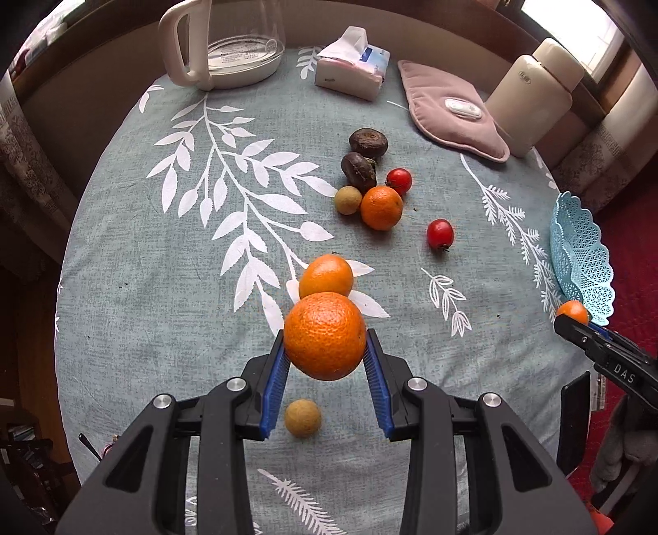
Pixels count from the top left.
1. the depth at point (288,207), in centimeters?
Along the camera's viewing axis, point (288,207) is 22.5 cm out.
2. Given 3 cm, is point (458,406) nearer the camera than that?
no
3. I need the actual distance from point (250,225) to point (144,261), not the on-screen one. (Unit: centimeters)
From point (250,225) to point (144,261) it is 10.6 cm.
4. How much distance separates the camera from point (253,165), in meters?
The distance between the lens and point (253,165) is 0.232 m.
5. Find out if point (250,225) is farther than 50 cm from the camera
no
